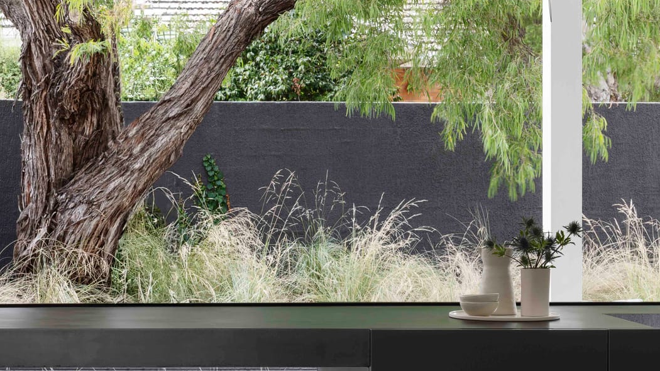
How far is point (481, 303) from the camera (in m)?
2.898
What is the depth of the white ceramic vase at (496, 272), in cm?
299.8
